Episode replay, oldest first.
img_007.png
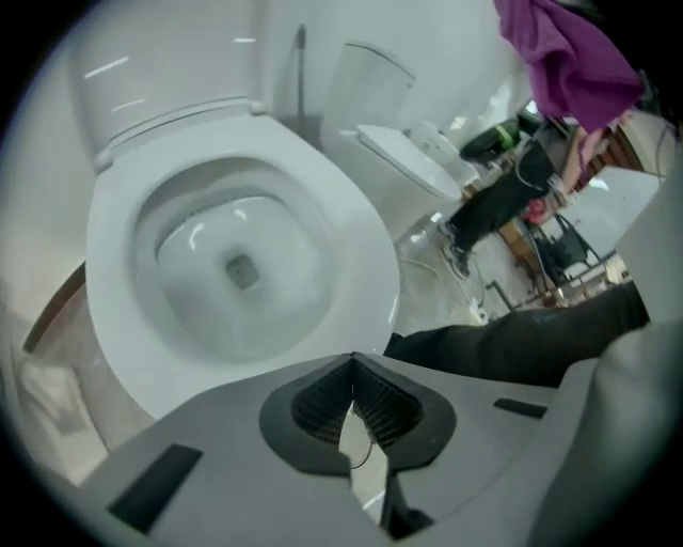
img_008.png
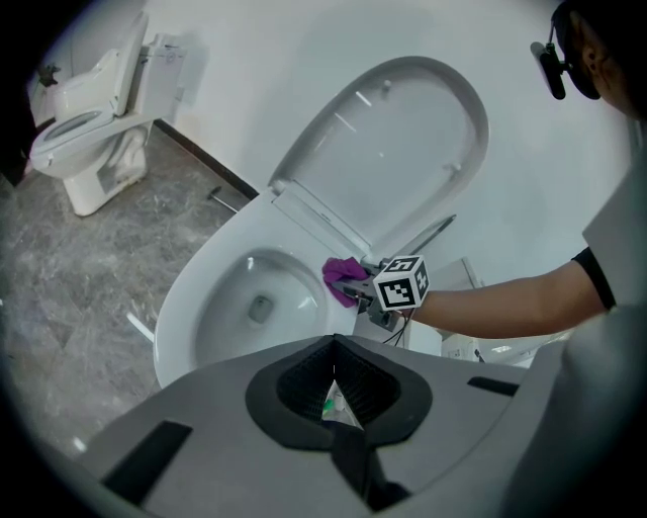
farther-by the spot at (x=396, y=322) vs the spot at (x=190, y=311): 14 centimeters
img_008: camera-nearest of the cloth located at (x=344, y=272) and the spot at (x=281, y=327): the cloth located at (x=344, y=272)
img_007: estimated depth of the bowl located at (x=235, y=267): 41 centimeters
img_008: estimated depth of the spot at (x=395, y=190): 37 centimeters
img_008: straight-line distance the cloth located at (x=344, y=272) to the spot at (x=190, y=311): 28 centimeters
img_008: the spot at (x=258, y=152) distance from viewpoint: 69 centimeters
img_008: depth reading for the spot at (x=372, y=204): 40 centimeters
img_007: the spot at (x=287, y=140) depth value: 25 centimeters
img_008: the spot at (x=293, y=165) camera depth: 37 centimeters
